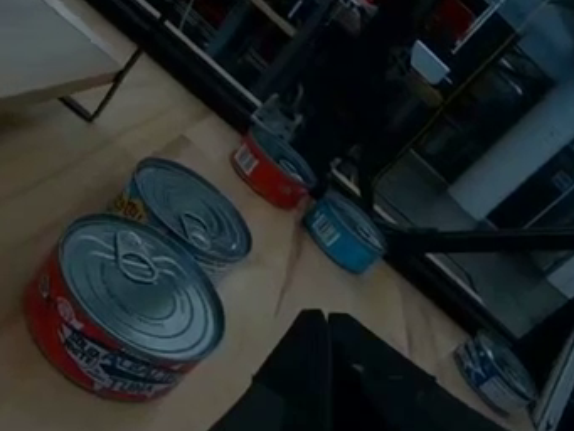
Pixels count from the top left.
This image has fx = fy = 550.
How far back from the lens is the red-labelled tin at <128, 307> (centimeters)? Digits only.
22.3
Assess if the spot at <51, 143> is at a larger distance from the camera than the spot at <534, 110>.
No.
Can you tell how far the spot at <561, 10> is from the camera (centimeters)? Digits only.
358.9
Pick the nearer of the spot at <179, 280> and the spot at <96, 312>.
spot at <96, 312>
Give me the range from the camera to the spot at <238, 147>. (Unit: centimeters) Digits only.
56.9
Along the viewing direction, how far away is the spot at <517, 324> (centimeters)? Digits only.
67.6
Could you work out the distance between the spot at <517, 324> and the red-labelled tin at <128, 307> (centimeters)? Digits only.
58.3
